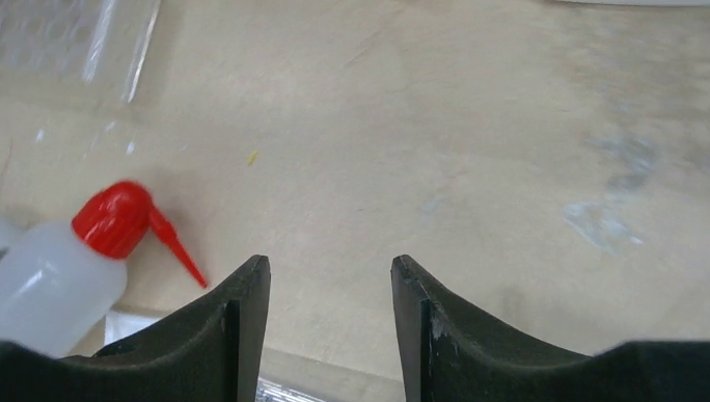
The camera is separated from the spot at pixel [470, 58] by 0.247 m.
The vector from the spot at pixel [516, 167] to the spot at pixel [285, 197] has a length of 0.125 m.
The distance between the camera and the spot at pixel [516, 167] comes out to 0.235 m.
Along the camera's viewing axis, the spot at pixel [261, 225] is 0.254 m out.
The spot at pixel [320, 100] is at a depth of 0.259 m.
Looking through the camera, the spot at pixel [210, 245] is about 0.258 m away.
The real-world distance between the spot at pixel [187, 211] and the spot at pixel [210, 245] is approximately 0.026 m.
